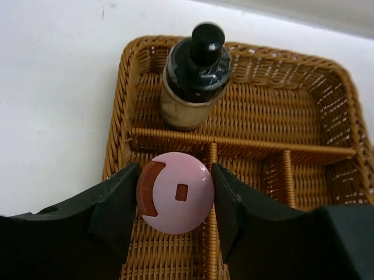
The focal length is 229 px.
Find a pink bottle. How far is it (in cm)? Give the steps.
Position in the image: (175, 189)
Opposite edges: (175, 152), (175, 233)
Apparent span = 233 − 152 = 81 px
Real span ≈ 4.5 cm
Distance = focal length × real span ÷ apparent span = 229 × 4.5 ÷ 81 = 12.7 cm
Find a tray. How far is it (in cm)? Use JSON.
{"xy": [274, 116], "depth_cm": 31.9}
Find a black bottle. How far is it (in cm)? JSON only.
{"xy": [192, 81], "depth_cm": 19.4}
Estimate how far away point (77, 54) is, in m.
0.314
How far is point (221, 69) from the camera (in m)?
0.197
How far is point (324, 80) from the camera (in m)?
0.311
